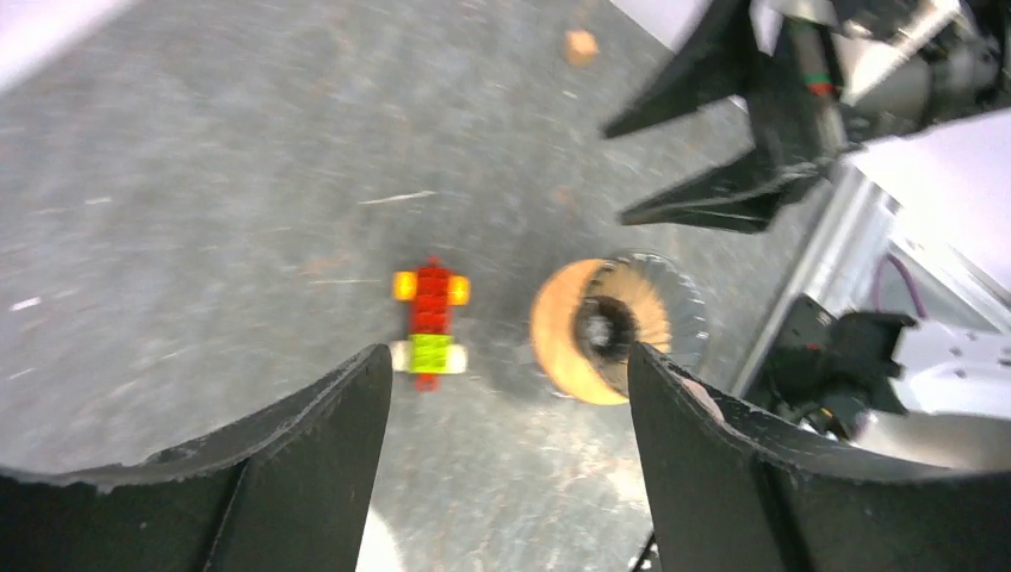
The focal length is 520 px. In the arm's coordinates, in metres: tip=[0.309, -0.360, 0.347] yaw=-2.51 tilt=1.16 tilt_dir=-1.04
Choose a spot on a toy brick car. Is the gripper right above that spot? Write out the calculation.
Toy brick car: at (429, 286)
Where the gripper would land: (425, 405)
Gap right in the image ~ -0.002 m
Gap up in the image ~ 0.103 m
Image right, in the arm's axes = (cos(yaw), sin(yaw)) = (cos(-2.51), sin(-2.51)) = (-0.807, -0.590)
Image up, in the arm's axes = (-sin(yaw), cos(yaw)) = (0.590, -0.807)
Move = gap right * image right + gap up * image up = -0.002 * (-0.807, -0.590) + 0.103 * (0.590, -0.807) = (0.062, -0.082) m
Target = tip + move = (0.309, -0.360) + (0.062, -0.082) = (0.371, -0.442) m
Length of the move = sqrt(0.062**2 + (-0.082)**2) = 0.103 m
Lined up (within 0.02 m)? 0.103 >= 0.02, so no
